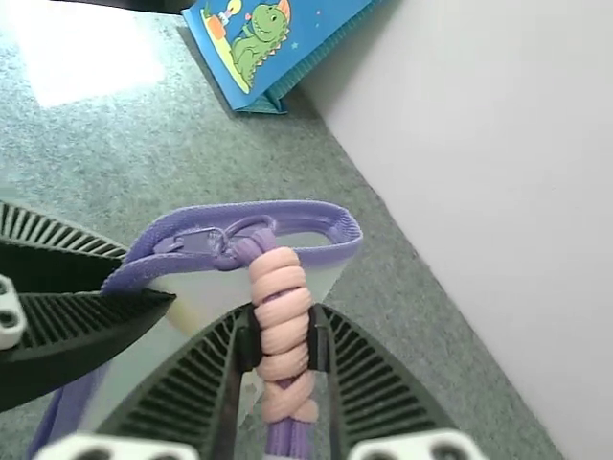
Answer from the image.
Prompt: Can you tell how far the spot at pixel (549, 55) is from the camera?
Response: 40.1cm

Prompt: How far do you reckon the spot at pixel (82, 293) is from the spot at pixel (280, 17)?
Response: 48.1cm

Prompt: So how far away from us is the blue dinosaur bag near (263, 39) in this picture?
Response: 53.9cm

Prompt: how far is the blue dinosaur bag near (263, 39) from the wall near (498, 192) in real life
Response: 33.5cm

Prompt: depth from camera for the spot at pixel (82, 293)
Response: 14.4cm

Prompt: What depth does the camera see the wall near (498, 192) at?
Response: 46.3cm

